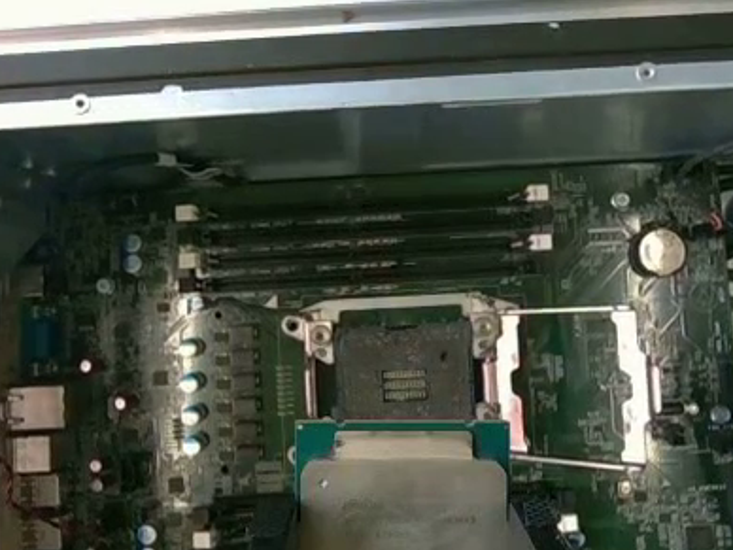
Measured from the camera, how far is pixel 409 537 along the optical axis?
15.9 centimetres

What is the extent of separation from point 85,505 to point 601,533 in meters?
0.22

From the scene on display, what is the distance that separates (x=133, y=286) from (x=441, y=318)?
0.14 meters

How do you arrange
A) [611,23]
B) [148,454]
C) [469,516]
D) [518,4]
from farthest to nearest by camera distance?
1. [518,4]
2. [148,454]
3. [611,23]
4. [469,516]

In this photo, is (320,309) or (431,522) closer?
(431,522)

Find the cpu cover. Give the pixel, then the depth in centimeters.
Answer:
[573,382], 32.5 centimeters

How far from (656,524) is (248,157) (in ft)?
0.75

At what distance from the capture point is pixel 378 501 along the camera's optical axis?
0.16 meters

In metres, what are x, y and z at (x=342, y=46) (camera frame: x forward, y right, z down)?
(0.179, -0.006, -0.055)

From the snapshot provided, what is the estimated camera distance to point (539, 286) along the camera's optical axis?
12.85 inches

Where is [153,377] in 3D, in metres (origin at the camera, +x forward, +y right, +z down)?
(0.325, -0.092, 0.044)

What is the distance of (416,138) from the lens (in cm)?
26.7

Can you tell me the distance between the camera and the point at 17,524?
30.3 cm

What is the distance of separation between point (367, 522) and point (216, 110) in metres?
0.10

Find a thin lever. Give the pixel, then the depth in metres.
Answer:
[573,462], 0.322 metres

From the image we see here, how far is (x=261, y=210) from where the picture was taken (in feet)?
1.07

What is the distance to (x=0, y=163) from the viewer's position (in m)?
0.24

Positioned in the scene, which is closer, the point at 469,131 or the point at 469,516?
the point at 469,516

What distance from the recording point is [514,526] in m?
0.15
